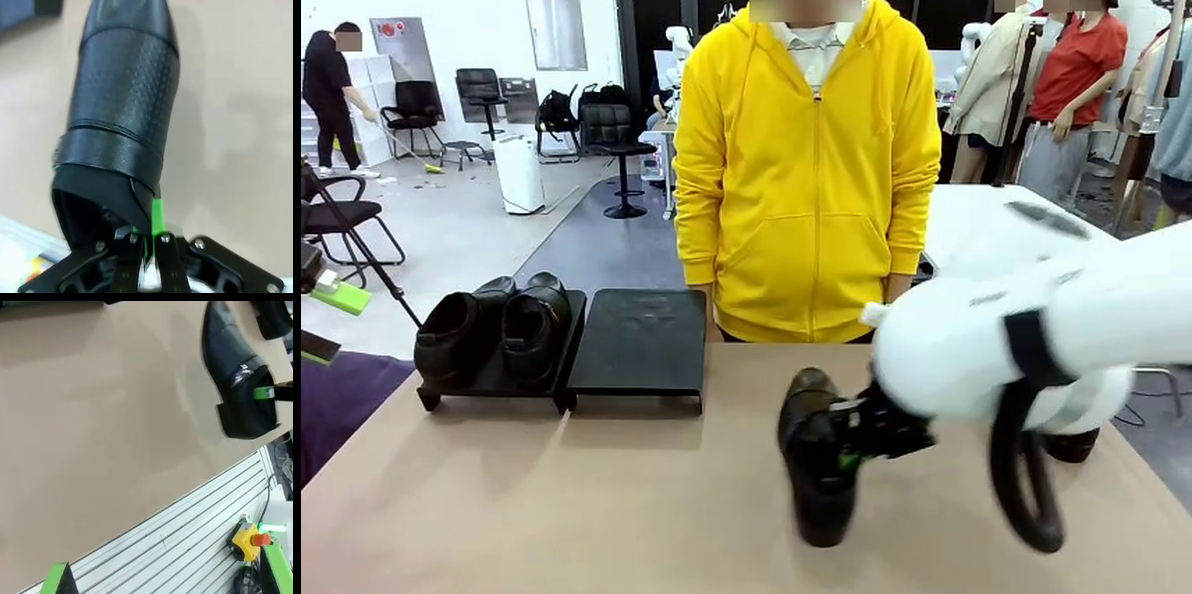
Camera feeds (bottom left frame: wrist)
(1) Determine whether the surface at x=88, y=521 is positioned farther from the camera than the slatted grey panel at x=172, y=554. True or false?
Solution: false
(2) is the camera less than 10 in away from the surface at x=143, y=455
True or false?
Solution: false
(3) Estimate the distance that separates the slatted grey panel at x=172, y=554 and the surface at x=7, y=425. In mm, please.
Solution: Approximately 485 mm.
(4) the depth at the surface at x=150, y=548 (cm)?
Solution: The camera is 71.4 cm from the surface at x=150, y=548.
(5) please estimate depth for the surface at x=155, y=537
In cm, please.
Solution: The camera is 72.8 cm from the surface at x=155, y=537.
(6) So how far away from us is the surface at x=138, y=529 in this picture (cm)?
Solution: That's 70.3 cm.
